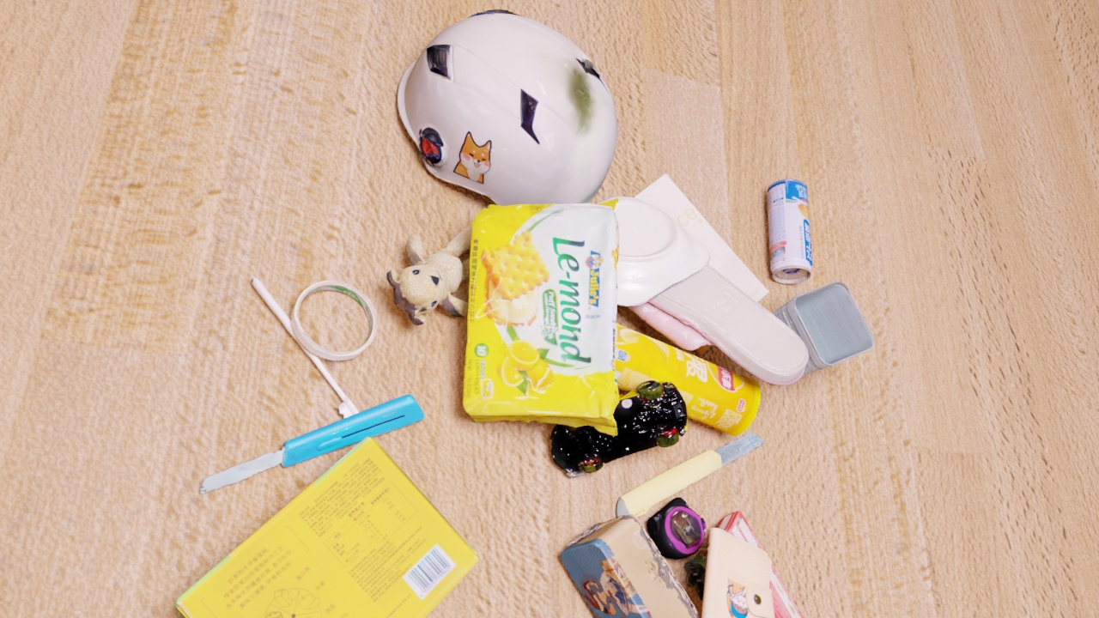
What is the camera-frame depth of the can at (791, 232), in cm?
105.1
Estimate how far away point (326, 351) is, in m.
0.798
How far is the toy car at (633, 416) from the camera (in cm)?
84.6
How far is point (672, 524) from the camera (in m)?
0.830
